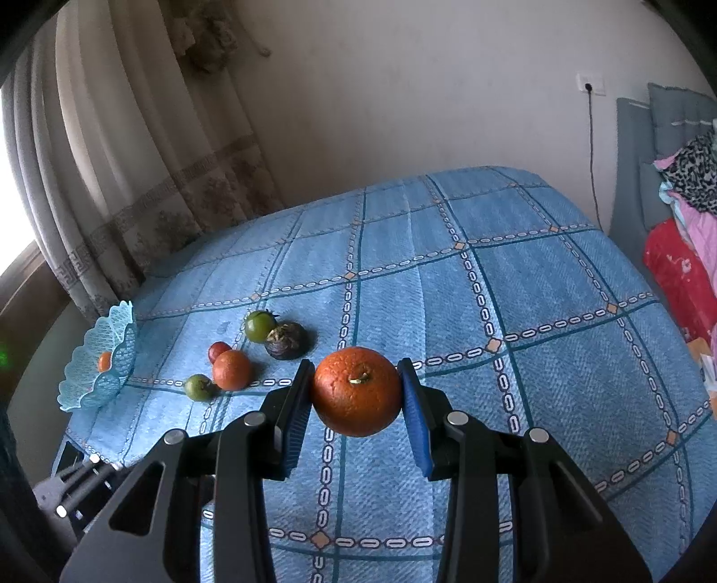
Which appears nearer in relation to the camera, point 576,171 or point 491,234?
point 491,234

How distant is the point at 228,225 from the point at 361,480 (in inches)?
33.99

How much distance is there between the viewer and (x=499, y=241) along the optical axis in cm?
26.8

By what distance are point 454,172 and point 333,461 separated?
1.607 ft

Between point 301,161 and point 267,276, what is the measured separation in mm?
891

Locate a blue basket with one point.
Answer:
[97,372]

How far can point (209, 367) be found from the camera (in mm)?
264

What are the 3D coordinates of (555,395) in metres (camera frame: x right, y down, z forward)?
(0.132, 0.065, 0.139)

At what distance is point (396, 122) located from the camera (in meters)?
0.917

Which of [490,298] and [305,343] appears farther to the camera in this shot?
[305,343]

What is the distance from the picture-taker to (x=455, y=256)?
0.273 metres

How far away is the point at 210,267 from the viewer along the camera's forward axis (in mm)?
434

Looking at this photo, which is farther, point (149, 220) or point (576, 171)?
point (576, 171)

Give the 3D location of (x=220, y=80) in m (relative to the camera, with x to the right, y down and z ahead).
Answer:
(-0.553, -0.883, 0.765)

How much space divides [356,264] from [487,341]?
0.177 metres

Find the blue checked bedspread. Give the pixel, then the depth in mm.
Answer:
(560,368), 150 mm

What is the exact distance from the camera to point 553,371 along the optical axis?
151 millimetres

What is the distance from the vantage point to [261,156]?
3.351 ft

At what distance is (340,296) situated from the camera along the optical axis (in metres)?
0.290
